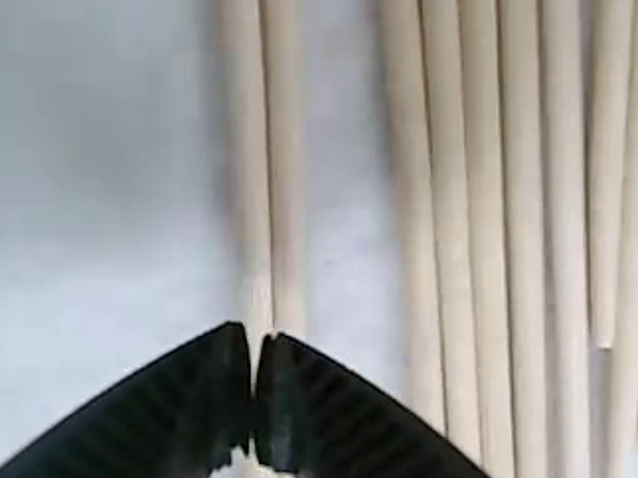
<question>How much is the distance from pixel column 297, row 24 to pixel column 427, row 398? Use mm.</question>
<answer>71 mm</answer>
<question>I'd like the distance from the camera to the outermost chopstick near column 245, row 131. Use mm.</question>
<answer>143 mm</answer>
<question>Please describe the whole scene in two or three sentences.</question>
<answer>Several thin, pale wooden sticks lie roughly side by side on a light surface. Two are close together near the middle, and a larger group is on the right. The dark fingers of a gripper come in from the bottom, with their tips near the middle pair.</answer>
<question>Need depth of pixel column 427, row 398 from the camera. Use mm.</question>
<answer>164 mm</answer>
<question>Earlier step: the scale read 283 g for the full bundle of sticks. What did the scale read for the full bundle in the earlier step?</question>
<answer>283 g</answer>
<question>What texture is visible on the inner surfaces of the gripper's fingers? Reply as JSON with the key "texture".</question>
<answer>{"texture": "parallel ridges"}</answer>
<question>Could you work out the distance between pixel column 81, row 378 and the outermost chopstick near column 245, row 131? Use mm.</question>
<answer>51 mm</answer>
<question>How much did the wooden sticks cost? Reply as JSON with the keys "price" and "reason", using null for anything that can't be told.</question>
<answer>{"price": null, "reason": "The photo doesn't show what the sticks cost."}</answer>
